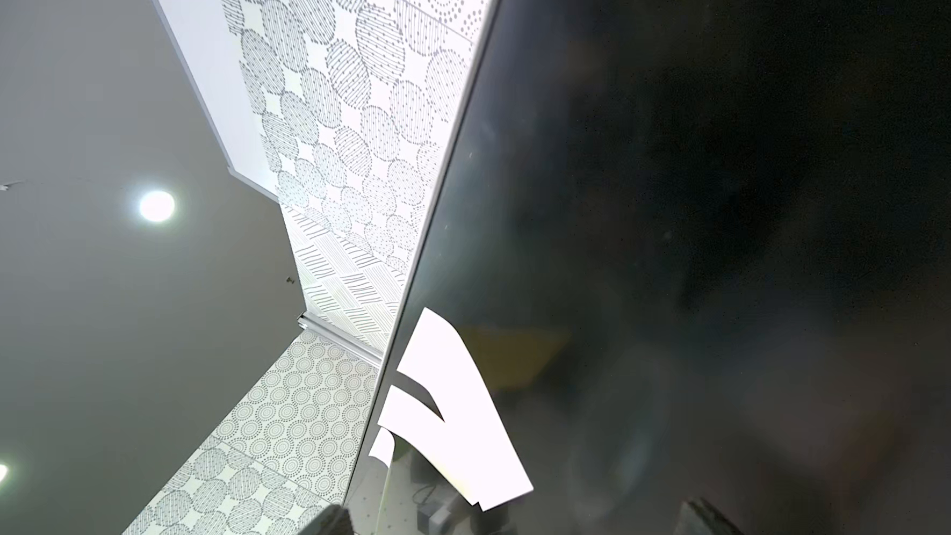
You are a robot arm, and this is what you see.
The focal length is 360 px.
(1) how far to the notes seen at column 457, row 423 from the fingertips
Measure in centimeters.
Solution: 8.0 centimeters
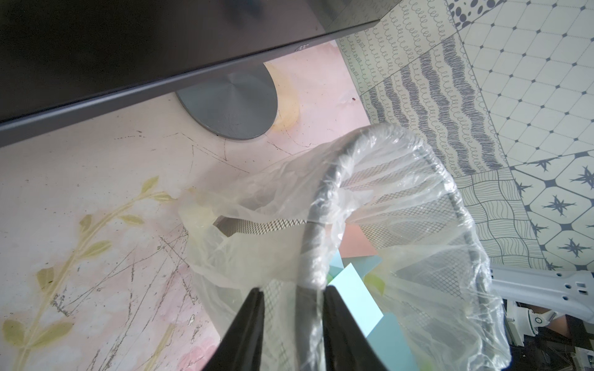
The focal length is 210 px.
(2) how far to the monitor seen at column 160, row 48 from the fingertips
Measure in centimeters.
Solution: 14.0 centimeters
